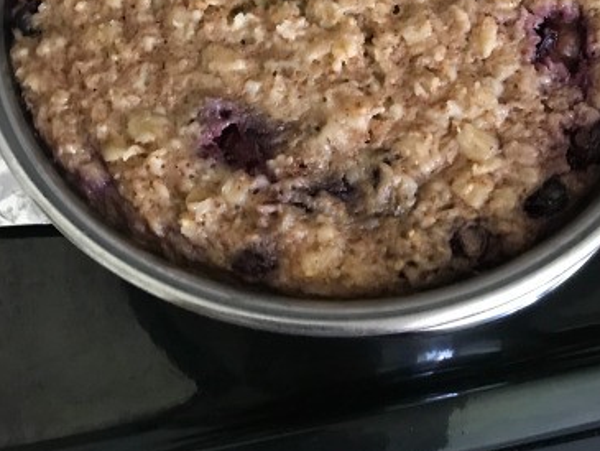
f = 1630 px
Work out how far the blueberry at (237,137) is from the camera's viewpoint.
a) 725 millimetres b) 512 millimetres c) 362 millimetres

b

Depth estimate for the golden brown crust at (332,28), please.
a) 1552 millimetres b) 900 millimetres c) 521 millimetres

c

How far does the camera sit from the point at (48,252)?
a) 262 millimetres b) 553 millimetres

b

